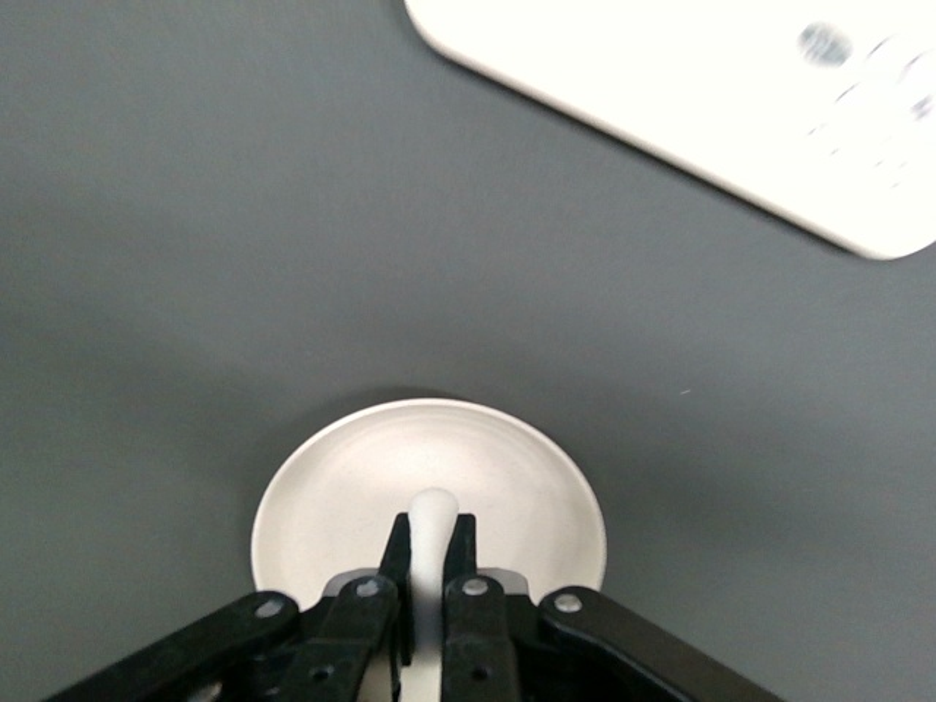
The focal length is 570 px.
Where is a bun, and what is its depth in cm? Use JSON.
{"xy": [430, 514], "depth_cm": 15.1}
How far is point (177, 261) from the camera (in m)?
0.289
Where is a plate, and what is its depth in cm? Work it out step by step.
Position in the image: (329, 496)
Opposite edges: (259, 505), (595, 497)
Span in the image = √((595 - 259)² + (505 - 497)²) = 336 px
Physical span ≈ 18.2 cm
Depth = focal length × physical span / span in the image = 570 × 18.2 / 336 = 30.9 cm
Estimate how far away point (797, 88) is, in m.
0.272
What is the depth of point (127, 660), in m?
0.097
